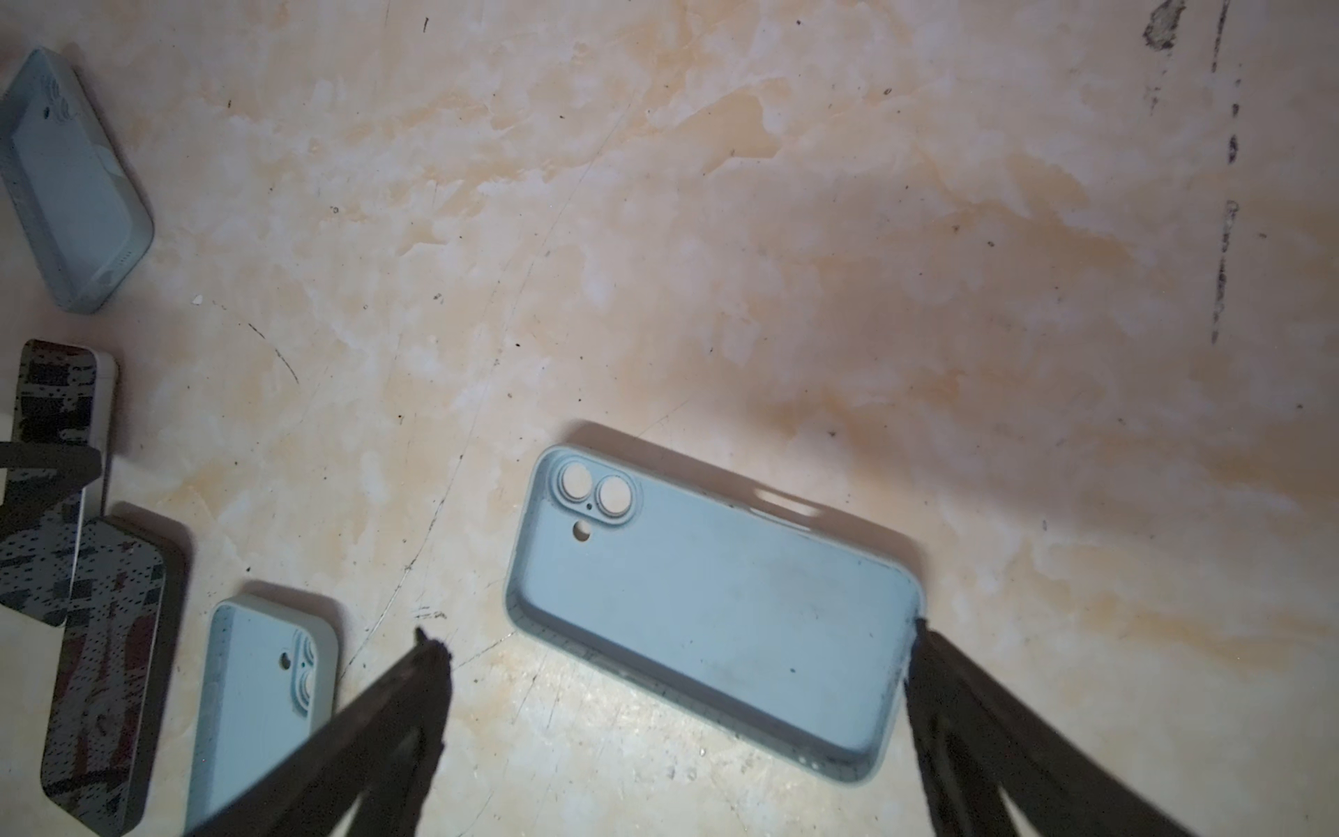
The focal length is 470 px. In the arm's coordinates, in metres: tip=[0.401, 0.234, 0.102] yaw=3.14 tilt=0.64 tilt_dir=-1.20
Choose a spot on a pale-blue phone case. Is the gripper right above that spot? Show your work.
Pale-blue phone case: at (716, 615)
Going straight down, the gripper lands at: (734, 579)
Error right in the picture ≈ -0.008 m
Error up in the picture ≈ -0.013 m
Picture right, in the arm's axes = (cos(yaw), sin(yaw)) = (cos(3.14), sin(3.14)) = (-1.000, 0.002)
Picture up, in the arm's axes = (-sin(yaw), cos(yaw)) = (-0.002, -1.000)
Move = error right × picture right + error up × picture up = -0.008 × (-1.000, 0.002) + (-0.013) × (-0.002, -1.000) = (0.008, 0.013) m
New position = tip + move = (0.401, 0.234) + (0.008, 0.013) = (0.409, 0.247) m
Length of the move = √(0.008² + 0.013²) = 0.015 m
Lined up (within 0.02 m)? 0.015 < 0.02, so yes
